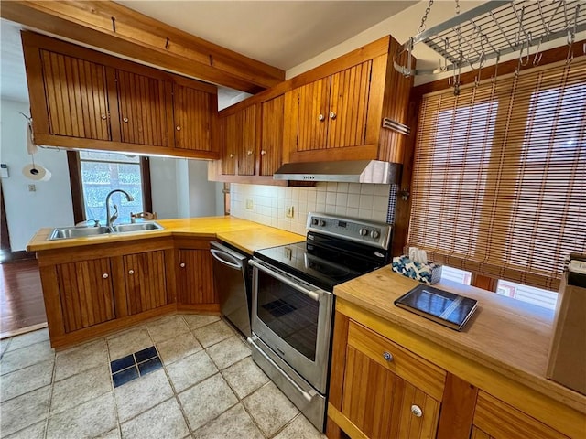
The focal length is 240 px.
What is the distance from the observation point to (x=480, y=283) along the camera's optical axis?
51.3 inches

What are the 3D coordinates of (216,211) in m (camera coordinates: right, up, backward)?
(-1.64, 0.17, -5.16)

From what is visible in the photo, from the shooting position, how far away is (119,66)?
2037 millimetres

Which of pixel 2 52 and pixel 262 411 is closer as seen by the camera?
pixel 262 411

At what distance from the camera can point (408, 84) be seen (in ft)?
4.71

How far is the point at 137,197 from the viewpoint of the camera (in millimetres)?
4605

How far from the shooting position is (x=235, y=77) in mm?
2098

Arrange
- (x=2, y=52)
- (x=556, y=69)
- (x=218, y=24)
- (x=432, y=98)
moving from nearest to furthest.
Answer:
(x=556, y=69) → (x=432, y=98) → (x=218, y=24) → (x=2, y=52)

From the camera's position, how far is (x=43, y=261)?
1812 millimetres

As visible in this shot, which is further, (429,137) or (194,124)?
(194,124)

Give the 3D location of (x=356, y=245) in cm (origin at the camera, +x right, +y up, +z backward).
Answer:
(45, -19, -170)

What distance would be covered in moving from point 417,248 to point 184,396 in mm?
1795

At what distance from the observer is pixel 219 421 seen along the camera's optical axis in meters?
1.43

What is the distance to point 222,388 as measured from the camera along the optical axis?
1660 mm

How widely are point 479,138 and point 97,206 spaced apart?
17.9 feet

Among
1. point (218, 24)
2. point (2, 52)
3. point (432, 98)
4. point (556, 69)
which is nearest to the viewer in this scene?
point (556, 69)

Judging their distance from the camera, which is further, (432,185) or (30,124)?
(30,124)

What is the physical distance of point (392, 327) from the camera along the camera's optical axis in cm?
102

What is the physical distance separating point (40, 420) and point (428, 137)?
9.28 ft

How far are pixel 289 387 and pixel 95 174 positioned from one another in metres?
4.77

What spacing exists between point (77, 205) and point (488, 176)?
5498 mm

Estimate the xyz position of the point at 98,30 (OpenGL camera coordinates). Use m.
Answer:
(-1.20, 1.17, -1.49)

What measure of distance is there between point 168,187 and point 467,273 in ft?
16.7
